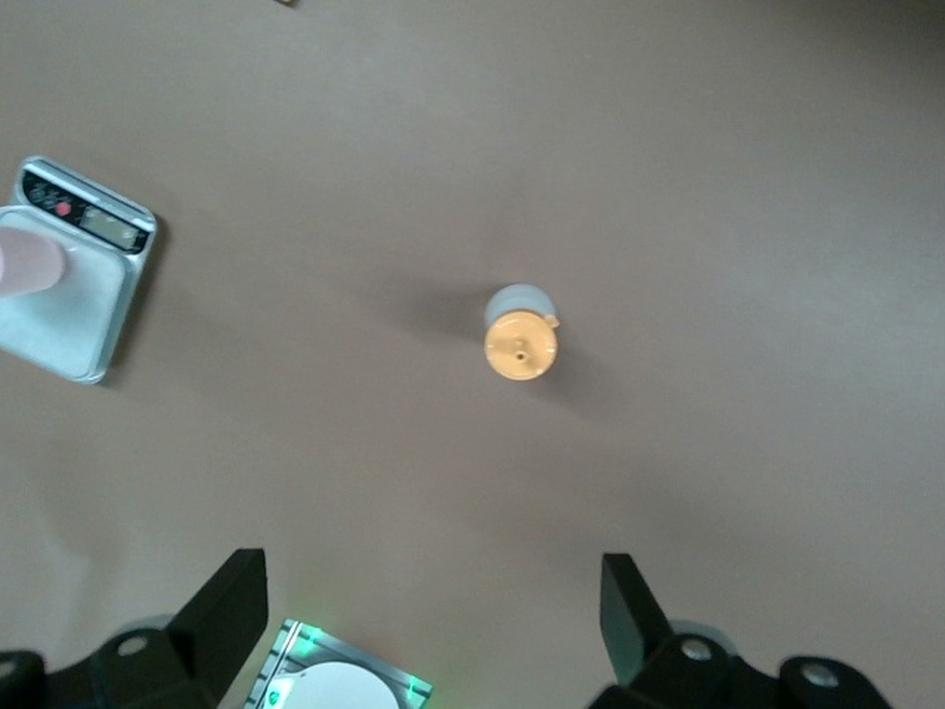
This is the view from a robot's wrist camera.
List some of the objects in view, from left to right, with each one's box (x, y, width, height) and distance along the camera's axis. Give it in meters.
- silver digital scale: [0, 157, 158, 227], 0.585 m
- pink plastic cup: [0, 227, 66, 70], 0.525 m

